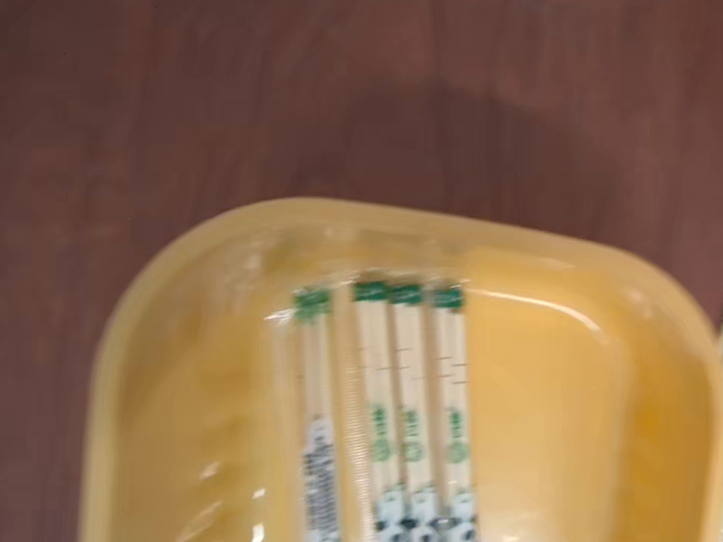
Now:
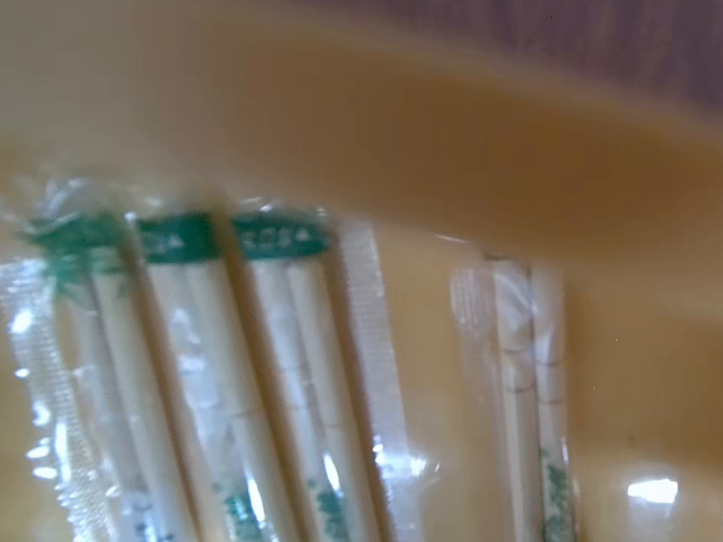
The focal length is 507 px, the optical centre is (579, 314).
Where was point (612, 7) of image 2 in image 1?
[493, 194]
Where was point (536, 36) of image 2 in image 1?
[465, 203]
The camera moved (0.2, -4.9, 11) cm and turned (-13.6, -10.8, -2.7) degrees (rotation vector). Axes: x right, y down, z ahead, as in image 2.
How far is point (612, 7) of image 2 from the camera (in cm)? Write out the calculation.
Match in image 1: (493, 194)
Lens distortion: small, but non-square pixels can throw off triangulation
Depth by eye: about 6.9 cm
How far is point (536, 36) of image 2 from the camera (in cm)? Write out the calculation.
Match in image 1: (465, 203)
Lens distortion: small, but non-square pixels can throw off triangulation
Depth by eye: about 7.0 cm
